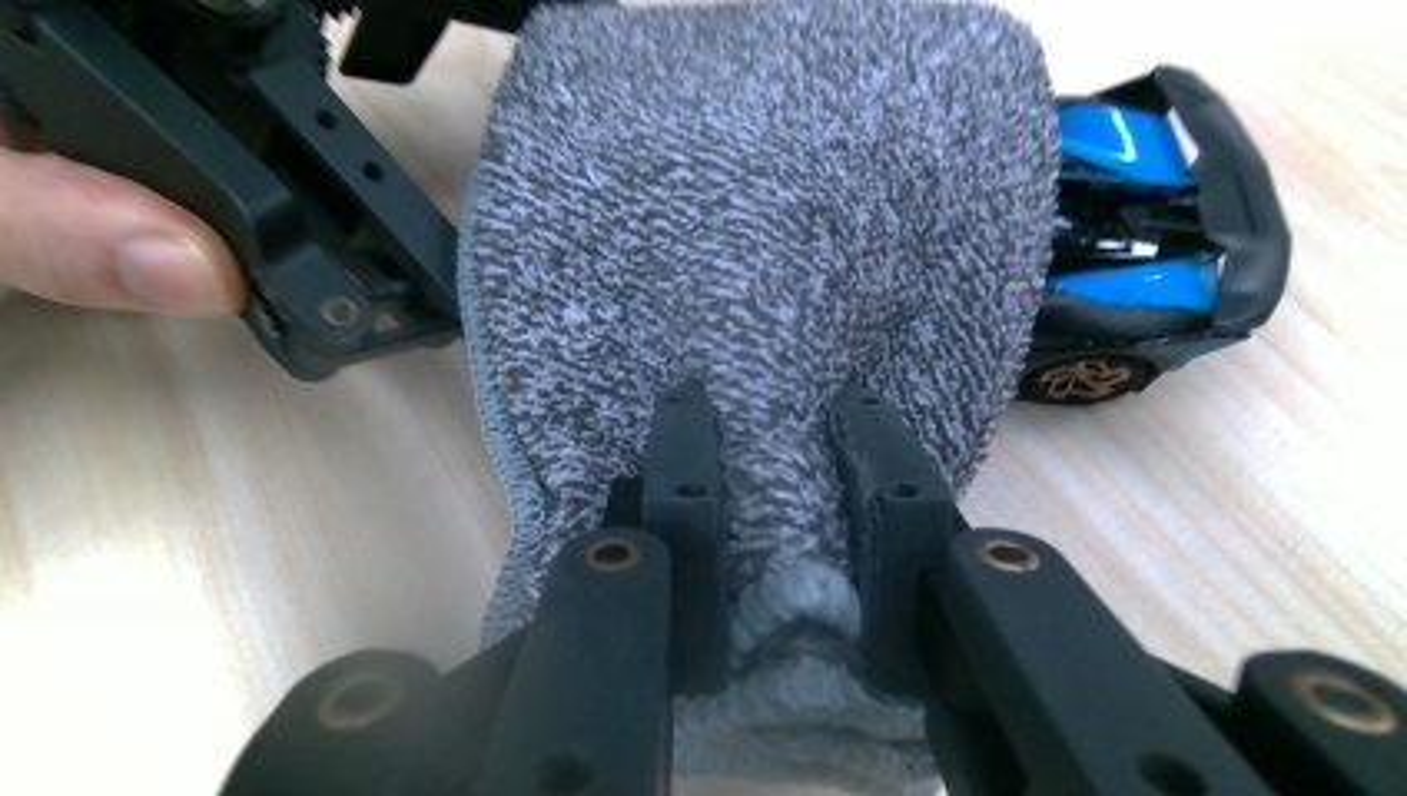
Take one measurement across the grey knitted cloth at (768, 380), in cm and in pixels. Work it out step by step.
Real size ≈ 7.2 cm
Edges: (474, 348), (1005, 407)
Size in the image = sqrt((1005 - 474)^2 + (407 - 348)^2) = 534 px
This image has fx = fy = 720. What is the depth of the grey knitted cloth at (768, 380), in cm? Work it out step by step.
Depth = focal length * real size / size in the image = 720 * 7.2 / 534 = 9.7 cm
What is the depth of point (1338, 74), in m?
0.19
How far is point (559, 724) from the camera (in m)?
0.05
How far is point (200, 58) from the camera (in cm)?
10.8
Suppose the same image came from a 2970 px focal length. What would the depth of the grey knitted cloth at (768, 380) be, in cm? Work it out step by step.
Depth = focal length * real size / size in the image = 2970 * 7.2 / 534 = 40.0 cm
